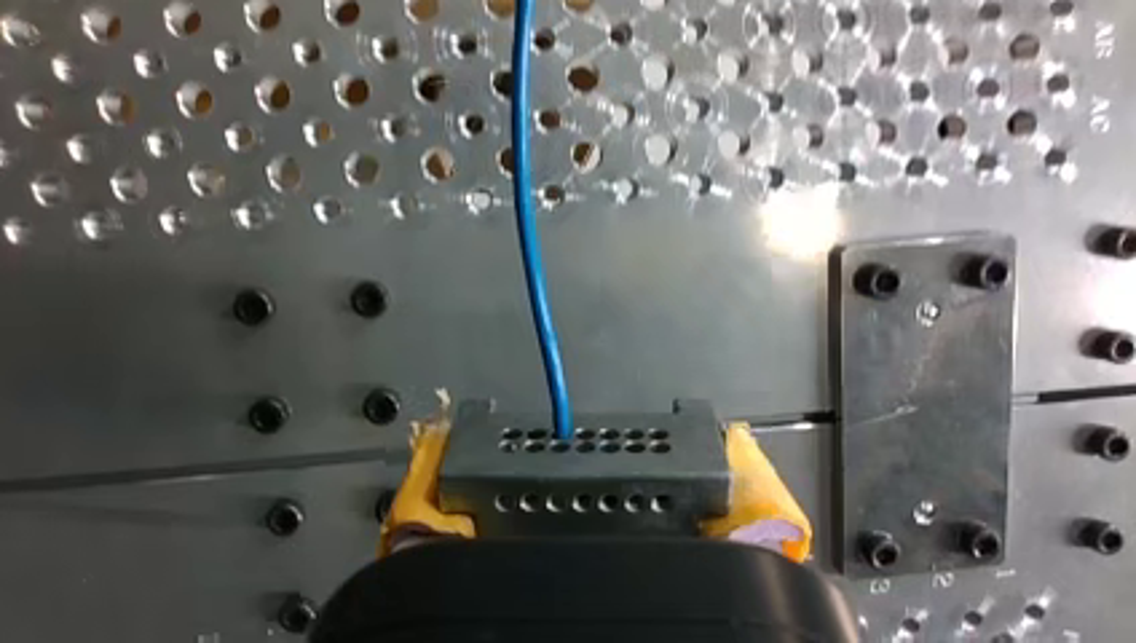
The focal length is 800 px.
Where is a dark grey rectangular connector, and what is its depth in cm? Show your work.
Location: (633, 478)
Edge pixels: (443, 468), (727, 468)
Size in pixels = 727 - 443 = 284 px
Real size ~ 3.9 cm
Depth = focal length * real size / size in pixels = 800 * 3.9 / 284 = 11.0 cm
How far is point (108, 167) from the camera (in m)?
0.210
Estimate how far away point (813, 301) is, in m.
0.229
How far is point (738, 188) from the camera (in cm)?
22.1
